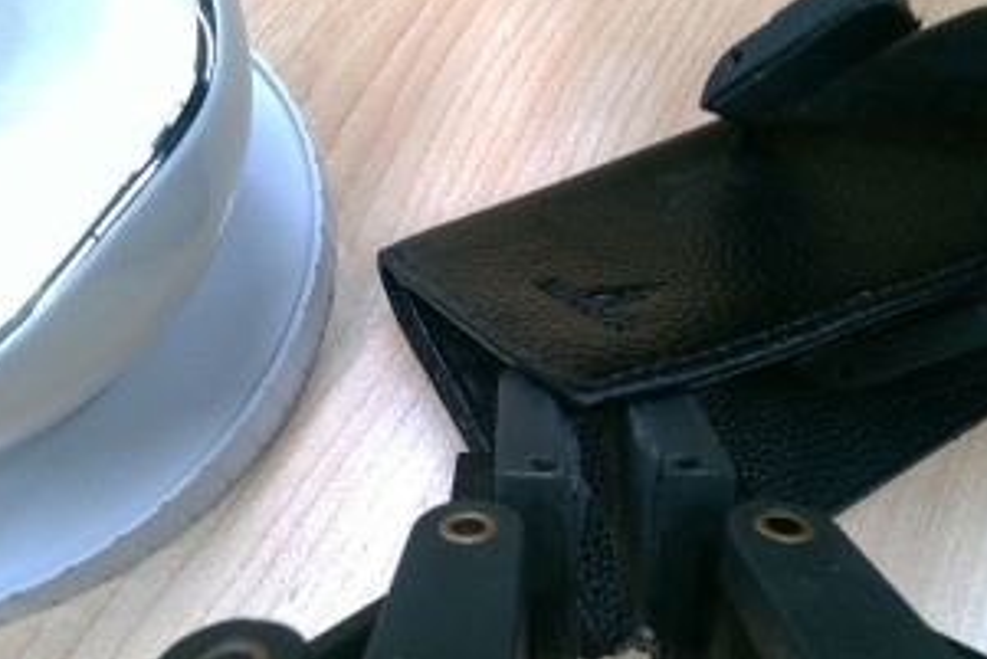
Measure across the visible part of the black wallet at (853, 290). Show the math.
Real size ≈ 8.1 cm
Endpoints: (758, 120), (939, 443)
Apparent size = √((939 − 758)² + (443 − 120)²) = 370 px
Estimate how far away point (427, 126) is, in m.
0.19
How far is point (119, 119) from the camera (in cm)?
16.4
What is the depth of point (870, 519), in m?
0.16
